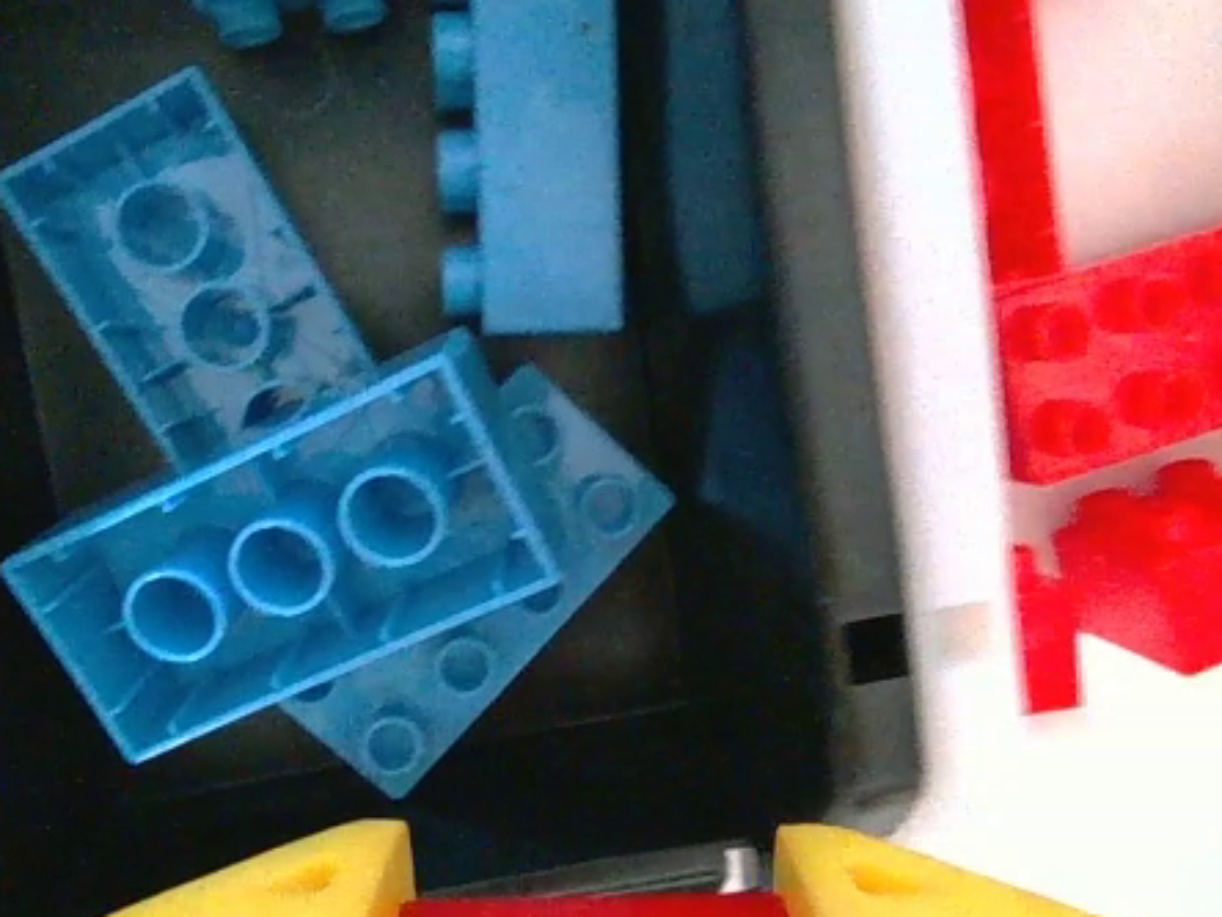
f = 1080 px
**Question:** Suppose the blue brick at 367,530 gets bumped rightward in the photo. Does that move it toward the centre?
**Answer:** yes

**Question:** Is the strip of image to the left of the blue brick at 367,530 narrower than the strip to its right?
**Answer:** yes

